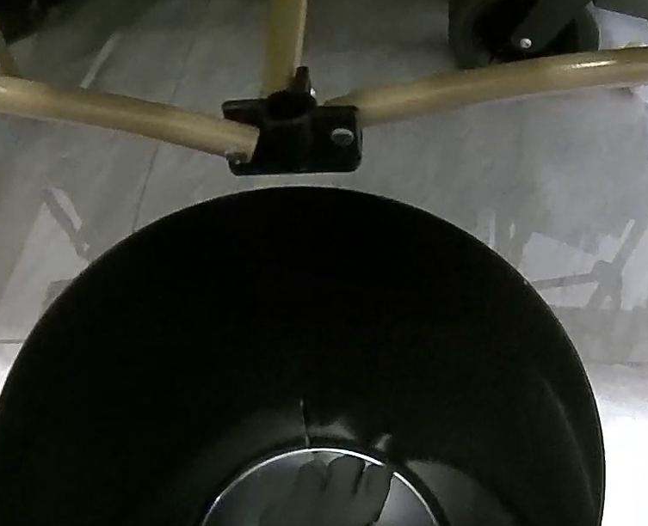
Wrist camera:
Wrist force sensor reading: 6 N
What's the camera's distance to the black bin @ (296,339)?
Answer: 337 millimeters
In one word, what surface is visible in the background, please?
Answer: Floor
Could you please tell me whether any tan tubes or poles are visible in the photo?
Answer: Yes, there are.
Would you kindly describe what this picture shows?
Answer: A large round black container is seen from above on a grey floor, with tan tubes joined by a black connector just beyond it and part of a dark wheel at the top.
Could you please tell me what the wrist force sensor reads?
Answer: The wrist force sensor reads 6 N.
